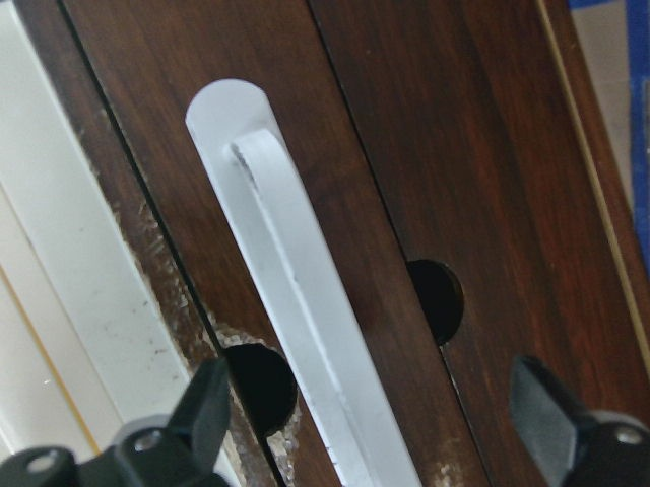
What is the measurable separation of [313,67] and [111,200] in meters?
0.087

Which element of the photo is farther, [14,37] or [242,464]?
[242,464]

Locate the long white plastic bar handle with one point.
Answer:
(295, 294)

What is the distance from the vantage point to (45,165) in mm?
159

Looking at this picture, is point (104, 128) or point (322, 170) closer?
point (104, 128)

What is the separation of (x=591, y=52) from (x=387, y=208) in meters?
0.115

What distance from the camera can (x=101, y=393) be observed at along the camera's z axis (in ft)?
0.554

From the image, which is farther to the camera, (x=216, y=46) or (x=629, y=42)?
(x=629, y=42)

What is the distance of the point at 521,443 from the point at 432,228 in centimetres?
10.8

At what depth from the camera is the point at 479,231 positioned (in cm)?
20.2

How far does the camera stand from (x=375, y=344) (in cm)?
19.1

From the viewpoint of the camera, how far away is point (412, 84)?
0.189 m

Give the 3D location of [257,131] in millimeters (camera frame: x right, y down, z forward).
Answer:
(-24, -35, 152)

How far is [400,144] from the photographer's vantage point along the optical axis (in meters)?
0.190

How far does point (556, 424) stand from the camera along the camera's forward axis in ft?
0.373

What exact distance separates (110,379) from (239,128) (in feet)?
0.330

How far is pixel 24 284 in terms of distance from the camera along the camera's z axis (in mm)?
160

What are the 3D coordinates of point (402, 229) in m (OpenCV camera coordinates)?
(0.028, -0.005, 0.192)
